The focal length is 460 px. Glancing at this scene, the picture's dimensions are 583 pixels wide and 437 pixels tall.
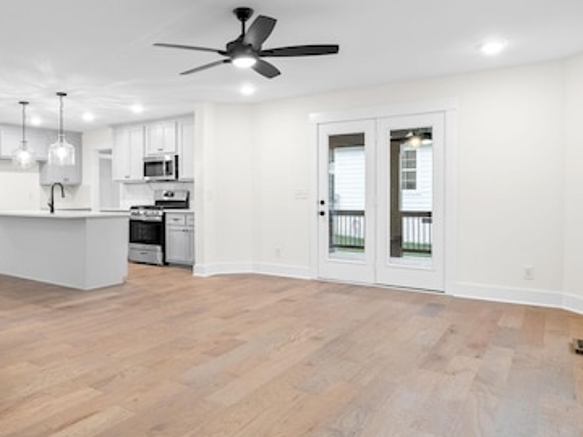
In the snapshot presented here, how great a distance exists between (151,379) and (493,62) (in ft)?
14.4

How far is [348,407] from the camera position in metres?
2.57

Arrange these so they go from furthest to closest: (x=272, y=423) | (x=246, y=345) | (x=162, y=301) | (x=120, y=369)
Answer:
(x=162, y=301)
(x=246, y=345)
(x=120, y=369)
(x=272, y=423)

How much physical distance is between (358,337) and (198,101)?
402cm

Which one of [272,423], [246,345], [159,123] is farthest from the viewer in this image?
[159,123]

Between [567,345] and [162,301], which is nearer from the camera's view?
[567,345]

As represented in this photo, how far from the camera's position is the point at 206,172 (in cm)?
643

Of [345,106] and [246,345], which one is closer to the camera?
[246,345]

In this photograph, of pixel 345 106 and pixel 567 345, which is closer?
pixel 567 345

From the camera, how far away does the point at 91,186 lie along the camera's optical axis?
29.0ft

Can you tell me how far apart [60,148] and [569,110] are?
216 inches

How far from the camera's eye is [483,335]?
12.9 ft

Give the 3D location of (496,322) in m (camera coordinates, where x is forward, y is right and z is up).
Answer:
(4.34, 1.77, -0.91)

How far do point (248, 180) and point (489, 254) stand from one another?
10.6 ft

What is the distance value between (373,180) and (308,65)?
1.72m

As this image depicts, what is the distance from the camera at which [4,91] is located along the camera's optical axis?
522cm

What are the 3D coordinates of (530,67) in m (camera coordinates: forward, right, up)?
(4.95, 2.41, 1.56)

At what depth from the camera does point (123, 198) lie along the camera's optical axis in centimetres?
862

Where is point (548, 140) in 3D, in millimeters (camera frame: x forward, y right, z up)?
(4941, 2553, 807)

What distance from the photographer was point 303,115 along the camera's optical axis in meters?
6.24

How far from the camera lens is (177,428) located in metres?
2.24

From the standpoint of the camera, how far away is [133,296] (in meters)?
4.97

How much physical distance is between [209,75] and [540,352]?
3.94m
